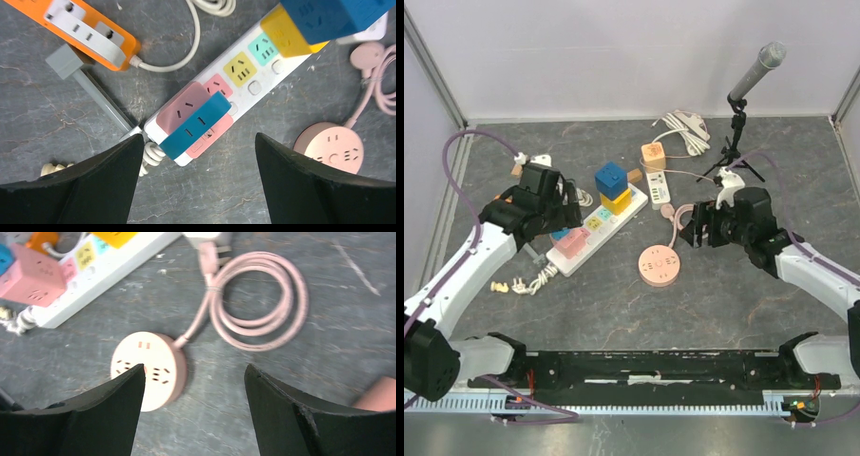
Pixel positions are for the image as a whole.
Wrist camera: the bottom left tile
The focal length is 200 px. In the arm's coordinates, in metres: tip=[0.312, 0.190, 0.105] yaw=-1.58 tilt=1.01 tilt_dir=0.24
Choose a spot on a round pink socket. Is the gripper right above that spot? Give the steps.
Round pink socket: at (150, 367)
Where the gripper would land: (226, 364)
Error right in the picture: about -0.089 m
Error up in the picture: about -0.004 m
Picture right, in the arm's axes = (cos(yaw), sin(yaw)) = (cos(-1.58), sin(-1.58)) = (-0.009, -1.000)
Picture up, in the arm's axes = (-sin(yaw), cos(yaw)) = (1.000, -0.009)
Move = error right * picture right + error up * picture up = -0.089 * (-0.009, -1.000) + (-0.004) * (1.000, -0.009) = (-0.003, 0.089) m
Target = tip + move = (0.312, 0.190) + (-0.003, 0.089) = (0.309, 0.279) m
Length of the move = sqrt((-0.003)^2 + 0.089^2) = 0.089 m
Lined up (within 0.02 m)? 0.089 >= 0.02, so no
